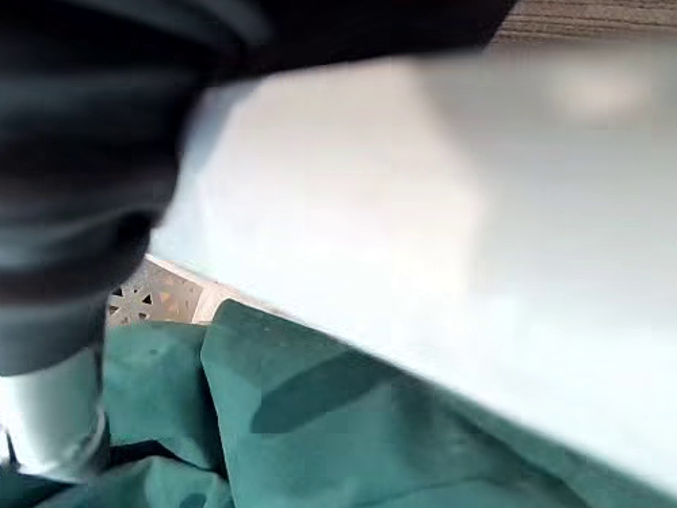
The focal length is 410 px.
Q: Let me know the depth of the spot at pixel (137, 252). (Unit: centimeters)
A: 5.9 centimeters
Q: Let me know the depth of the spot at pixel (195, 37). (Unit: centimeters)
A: 4.7 centimeters
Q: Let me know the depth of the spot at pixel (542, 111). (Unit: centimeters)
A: 3.9 centimeters
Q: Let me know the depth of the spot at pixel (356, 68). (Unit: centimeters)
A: 4.4 centimeters
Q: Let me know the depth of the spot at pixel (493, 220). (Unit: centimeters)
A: 4.3 centimeters
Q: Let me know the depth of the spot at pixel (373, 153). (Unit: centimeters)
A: 4.6 centimeters
